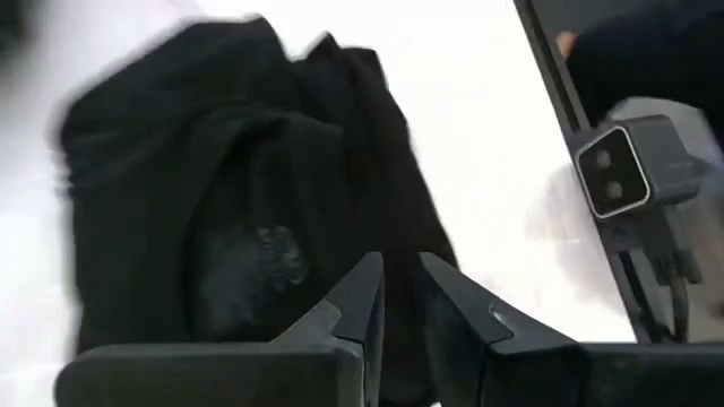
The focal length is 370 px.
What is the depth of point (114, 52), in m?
0.274
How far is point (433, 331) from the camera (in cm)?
8.6
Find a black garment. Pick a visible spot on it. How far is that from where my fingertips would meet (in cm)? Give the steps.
Where the fingertips would meet: pixel (399, 271), depth ~ 11.0 cm
Black garment: pixel (247, 181), depth ~ 21.2 cm
Forward = object depth - fingertip depth = 21.2 - 11.0 = 10.2 cm
Right of the fingertips ~ -7.8 cm
Down from the fingertips ~ -3.4 cm
Straight-line distance = sqrt(forward**2 + right**2 + down**2) = sqrt(10.2**2 + (-7.8)**2 + (-3.4)**2) = 13.3 cm
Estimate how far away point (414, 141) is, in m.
0.243
